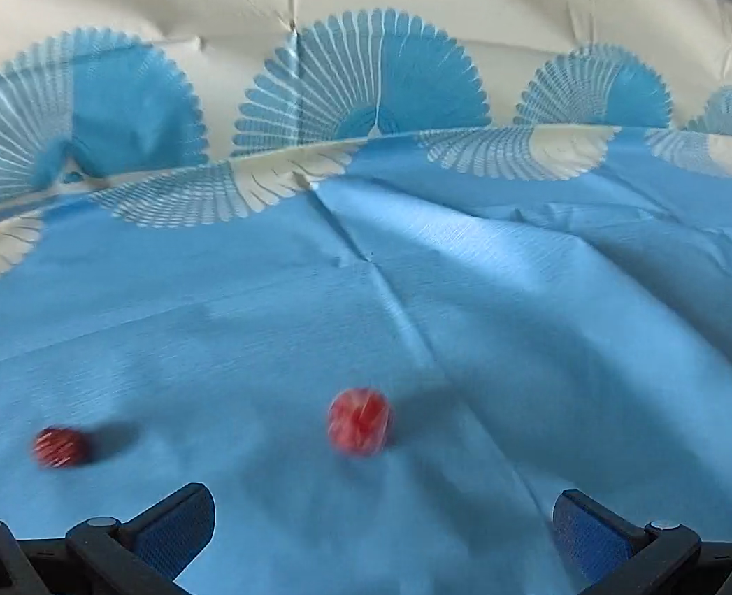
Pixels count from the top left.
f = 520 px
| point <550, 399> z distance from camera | 9.7 inches |
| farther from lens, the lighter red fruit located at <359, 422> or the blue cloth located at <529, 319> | The blue cloth |
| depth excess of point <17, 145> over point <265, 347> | 4.4 inches |
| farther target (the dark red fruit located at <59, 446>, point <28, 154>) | Point <28, 154> |
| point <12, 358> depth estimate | 11.3 inches |
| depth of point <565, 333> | 11.4 inches |
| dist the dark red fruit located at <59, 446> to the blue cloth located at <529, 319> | 10.5 inches |
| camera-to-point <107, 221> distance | 16.9 inches |
